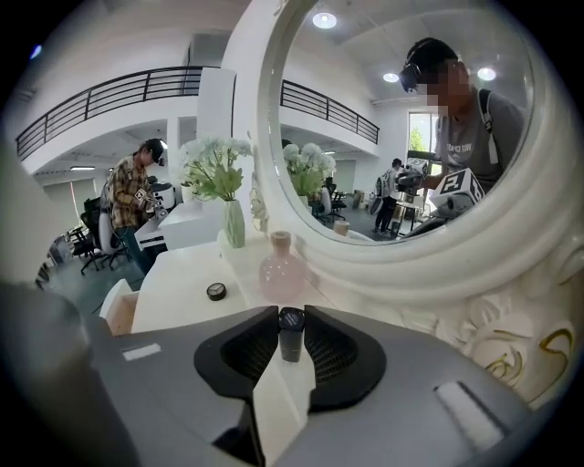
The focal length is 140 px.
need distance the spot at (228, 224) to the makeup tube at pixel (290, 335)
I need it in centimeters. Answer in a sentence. From the spot at (228, 224) to the makeup tube at pixel (290, 335) it is 31.5 centimeters.
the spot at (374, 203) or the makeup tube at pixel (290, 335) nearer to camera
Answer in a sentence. Between the spot at (374, 203) and the makeup tube at pixel (290, 335), the one closer to the camera is the makeup tube at pixel (290, 335).
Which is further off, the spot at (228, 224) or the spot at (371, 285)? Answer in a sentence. In this photo, of the spot at (228, 224) and the spot at (371, 285), the more distant one is the spot at (228, 224).
